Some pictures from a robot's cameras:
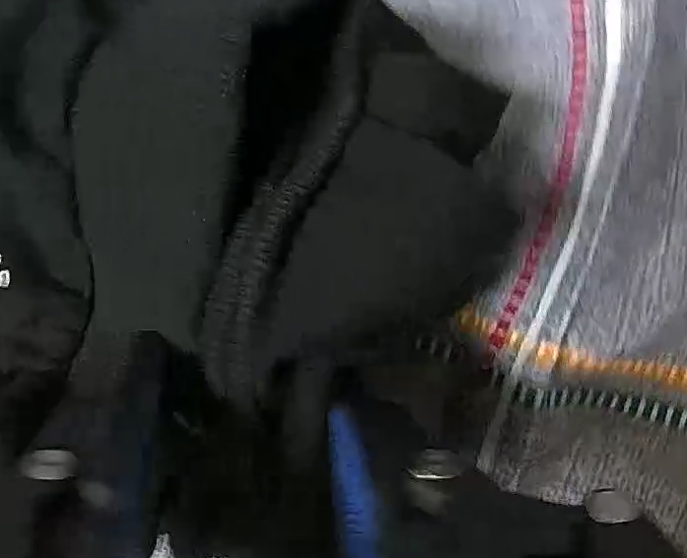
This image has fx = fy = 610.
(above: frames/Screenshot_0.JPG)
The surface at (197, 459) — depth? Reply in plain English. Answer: The distance between the lens and the surface at (197, 459) is 0.10 m.
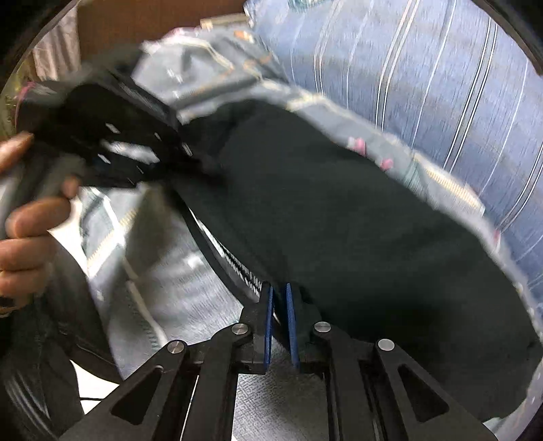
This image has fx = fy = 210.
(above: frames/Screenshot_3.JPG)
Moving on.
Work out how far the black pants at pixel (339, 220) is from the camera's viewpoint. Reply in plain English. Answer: The camera sees the black pants at pixel (339, 220) at a depth of 0.15 m.
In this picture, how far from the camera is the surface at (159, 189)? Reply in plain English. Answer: Along the camera's viewing axis, the surface at (159, 189) is 0.19 m out.
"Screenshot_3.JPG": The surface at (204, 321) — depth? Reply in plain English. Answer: Measured from the camera, the surface at (204, 321) is 0.13 m away.
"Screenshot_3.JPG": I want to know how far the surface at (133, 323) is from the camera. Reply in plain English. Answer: From the look of it, the surface at (133, 323) is 0.13 m from the camera.
